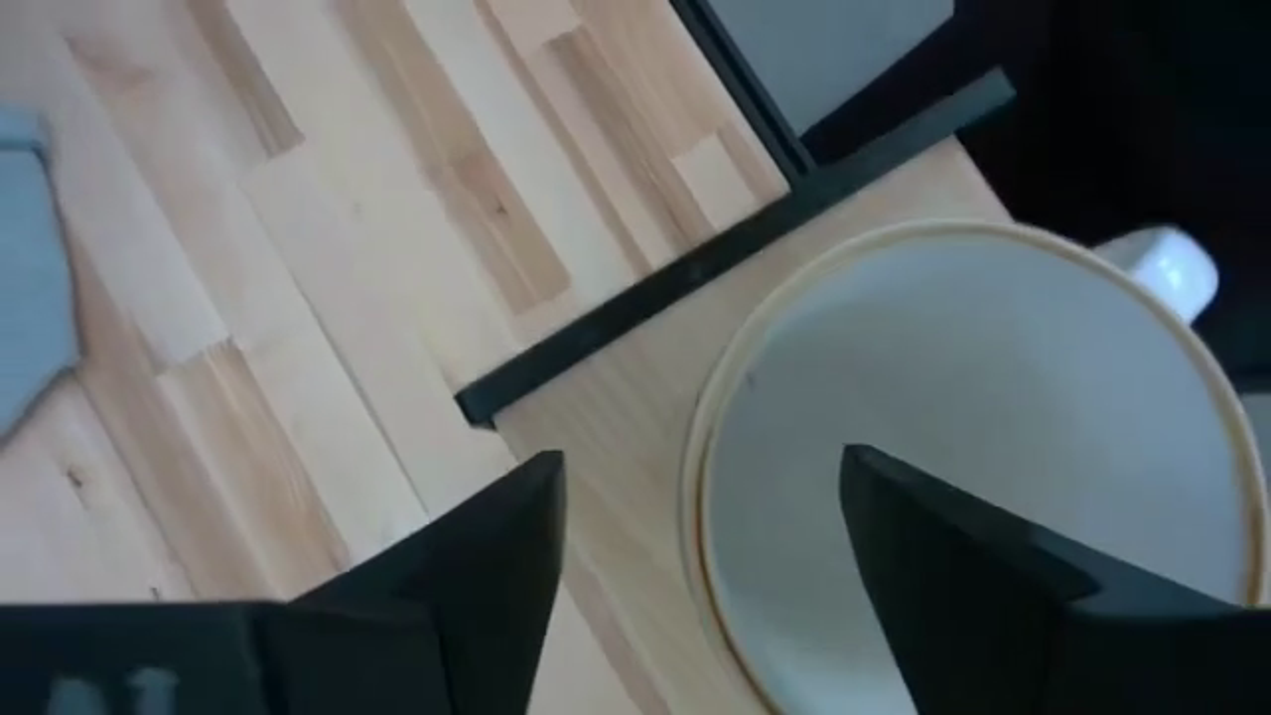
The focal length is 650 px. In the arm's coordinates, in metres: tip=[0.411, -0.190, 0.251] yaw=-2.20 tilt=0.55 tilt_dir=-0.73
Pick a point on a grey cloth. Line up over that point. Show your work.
Grey cloth: pixel (36, 306)
Going straight down, the gripper lands at: (656, 484)
Gap right in the image ≈ -0.318 m
Gap up in the image ≈ 0.093 m
Image right, in the arm's axes = (cos(yaw), sin(yaw)) = (cos(-2.20), sin(-2.20)) = (-0.589, -0.808)
Image up, in the arm's axes = (-sin(yaw), cos(yaw)) = (0.808, -0.589)
Move = gap right · image right + gap up · image up = -0.318 · (-0.589, -0.808) + 0.093 · (0.808, -0.589) = (0.262, 0.202) m
Target = tip + move = (0.411, -0.190) + (0.262, 0.202) = (0.673, 0.012) m
Distance to move = √(0.262² + 0.202²) = 0.331 m
Lined up to begin with (within 0.02 m)? 0.331 ≥ 0.02, so no
